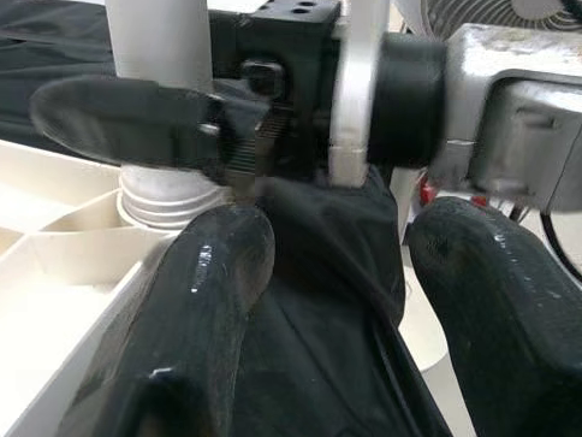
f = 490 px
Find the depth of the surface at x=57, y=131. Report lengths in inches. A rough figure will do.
Its depth is about 7 in.
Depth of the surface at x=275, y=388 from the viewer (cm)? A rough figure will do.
18 cm.
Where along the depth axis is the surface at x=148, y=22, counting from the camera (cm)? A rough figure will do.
About 16 cm from the camera.
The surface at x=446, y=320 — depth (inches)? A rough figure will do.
Somewhere near 3 in.
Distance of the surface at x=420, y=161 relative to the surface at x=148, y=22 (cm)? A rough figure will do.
It comes to 10 cm.
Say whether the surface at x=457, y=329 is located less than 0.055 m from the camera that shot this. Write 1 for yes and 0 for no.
0
